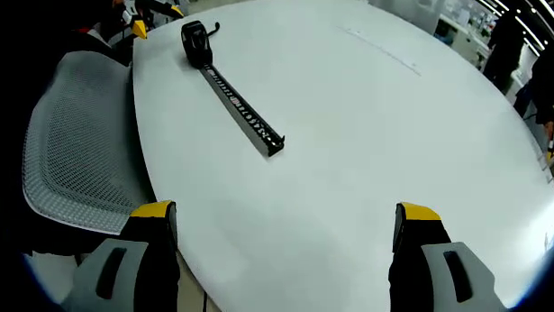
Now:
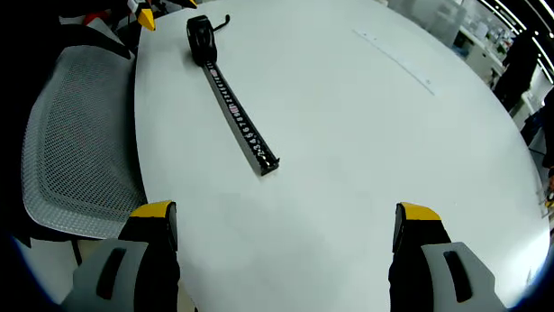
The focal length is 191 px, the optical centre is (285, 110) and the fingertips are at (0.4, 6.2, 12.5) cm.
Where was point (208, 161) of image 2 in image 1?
[214, 149]
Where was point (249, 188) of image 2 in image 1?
[255, 173]
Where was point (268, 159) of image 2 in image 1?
[273, 139]
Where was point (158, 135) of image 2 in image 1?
[161, 130]
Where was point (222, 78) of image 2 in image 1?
[220, 76]
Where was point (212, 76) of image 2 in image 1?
[210, 75]
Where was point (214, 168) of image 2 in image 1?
[220, 154]
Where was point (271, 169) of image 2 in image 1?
[278, 148]
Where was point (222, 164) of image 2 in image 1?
[227, 150]
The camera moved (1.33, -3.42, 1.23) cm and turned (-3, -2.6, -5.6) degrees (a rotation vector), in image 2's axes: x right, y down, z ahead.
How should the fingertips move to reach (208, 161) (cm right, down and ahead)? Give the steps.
Match in image 1: (214, 149)
Lens distortion: too large to triangulate
Depth by eye ≈ 21.9 cm
Right of the camera ≈ -9.6 cm
Down from the camera ≈ 6.4 cm
Offset = (right, down, depth) - fingertips = (-9.6, 6.4, 21.9) - (0.4, 6.2, 12.5) = (-10.0, 0.2, 9.4) cm
Is that point where the fingertips would close? no
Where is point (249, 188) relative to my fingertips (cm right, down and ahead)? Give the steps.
Match in image 1: (255, 173)
Lens distortion: too large to triangulate
Depth by eye ≈ 20.5 cm
Right of the camera ≈ -4.1 cm
Down from the camera ≈ 9.0 cm
Offset = (right, down, depth) - fingertips = (-4.1, 9.0, 20.5) - (0.4, 6.2, 12.5) = (-4.5, 2.8, 8.0) cm
Is that point where the fingertips would close? no
